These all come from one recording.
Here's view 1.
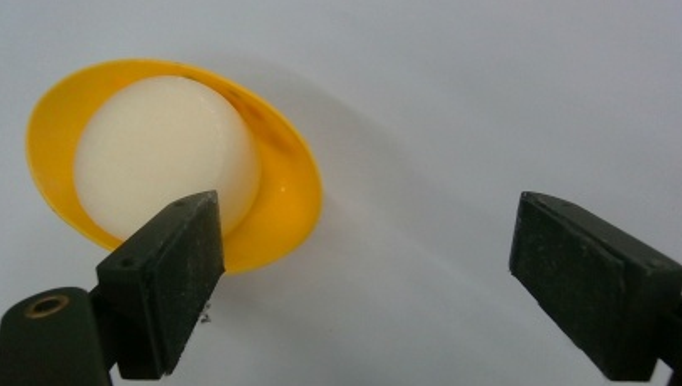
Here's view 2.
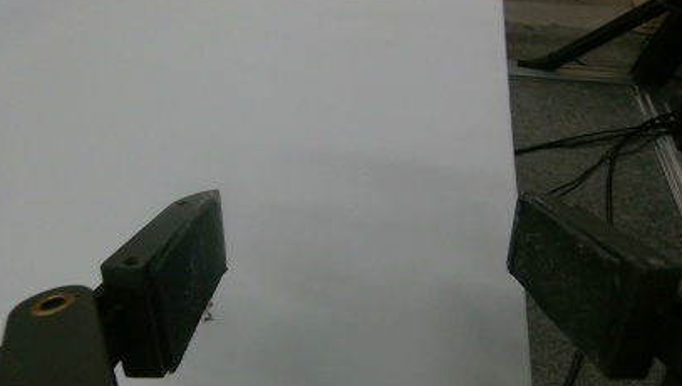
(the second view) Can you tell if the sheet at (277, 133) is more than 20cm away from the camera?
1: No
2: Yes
1
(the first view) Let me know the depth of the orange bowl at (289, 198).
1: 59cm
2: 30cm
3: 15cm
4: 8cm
3
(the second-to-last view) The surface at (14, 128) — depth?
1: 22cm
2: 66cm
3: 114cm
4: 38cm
1
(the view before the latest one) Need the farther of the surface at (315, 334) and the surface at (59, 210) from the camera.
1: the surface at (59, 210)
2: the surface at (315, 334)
2
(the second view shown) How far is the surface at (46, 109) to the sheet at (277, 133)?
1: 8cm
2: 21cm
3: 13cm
3
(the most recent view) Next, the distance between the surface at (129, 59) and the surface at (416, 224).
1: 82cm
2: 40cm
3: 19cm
3
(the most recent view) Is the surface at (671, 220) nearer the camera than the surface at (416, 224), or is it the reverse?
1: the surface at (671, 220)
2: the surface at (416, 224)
2
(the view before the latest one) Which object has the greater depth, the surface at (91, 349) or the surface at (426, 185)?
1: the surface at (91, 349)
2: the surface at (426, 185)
2
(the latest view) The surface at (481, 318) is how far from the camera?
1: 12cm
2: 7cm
1
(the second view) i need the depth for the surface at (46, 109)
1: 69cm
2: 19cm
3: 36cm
2
